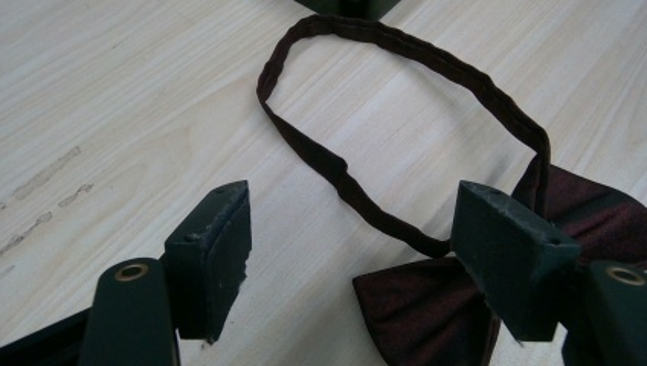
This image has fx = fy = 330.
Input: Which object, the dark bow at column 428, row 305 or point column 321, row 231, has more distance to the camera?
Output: point column 321, row 231
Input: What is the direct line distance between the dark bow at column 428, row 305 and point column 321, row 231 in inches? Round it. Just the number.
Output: 2
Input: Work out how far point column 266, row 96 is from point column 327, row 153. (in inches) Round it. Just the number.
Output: 2
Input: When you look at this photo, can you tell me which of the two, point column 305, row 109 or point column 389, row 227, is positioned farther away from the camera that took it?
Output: point column 305, row 109
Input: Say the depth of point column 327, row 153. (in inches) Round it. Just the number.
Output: 7
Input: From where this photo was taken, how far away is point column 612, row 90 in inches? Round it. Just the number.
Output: 7
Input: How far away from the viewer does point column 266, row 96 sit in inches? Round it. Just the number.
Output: 7
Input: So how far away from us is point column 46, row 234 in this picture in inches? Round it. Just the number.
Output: 6
